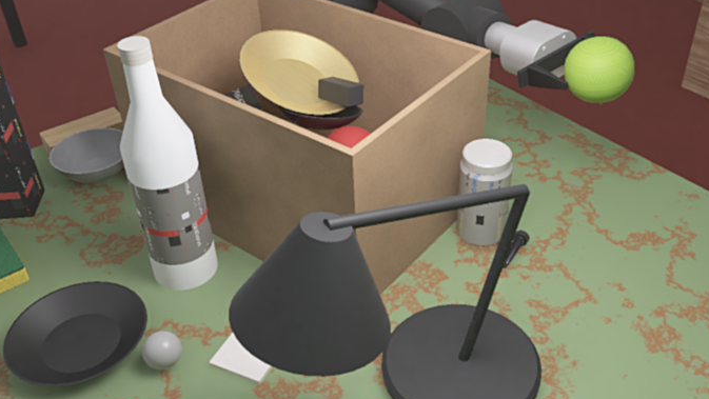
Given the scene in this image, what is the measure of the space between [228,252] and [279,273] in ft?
1.29

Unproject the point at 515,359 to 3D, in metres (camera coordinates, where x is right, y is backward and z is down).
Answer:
(0.166, -0.786, 0.164)

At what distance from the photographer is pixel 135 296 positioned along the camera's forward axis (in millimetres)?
872

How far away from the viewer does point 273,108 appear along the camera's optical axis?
3.918ft

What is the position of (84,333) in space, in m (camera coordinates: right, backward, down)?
(-0.298, -0.857, 0.148)

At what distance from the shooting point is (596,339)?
0.82 metres

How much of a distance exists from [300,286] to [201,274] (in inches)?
14.49

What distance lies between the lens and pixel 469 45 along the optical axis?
898mm

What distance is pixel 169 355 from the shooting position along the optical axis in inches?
31.34

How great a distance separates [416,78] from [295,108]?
17.6cm

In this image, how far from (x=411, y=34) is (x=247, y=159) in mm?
263

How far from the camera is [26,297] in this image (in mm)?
910

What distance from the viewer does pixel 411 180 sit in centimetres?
84.7

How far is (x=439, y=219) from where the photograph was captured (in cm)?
94.6
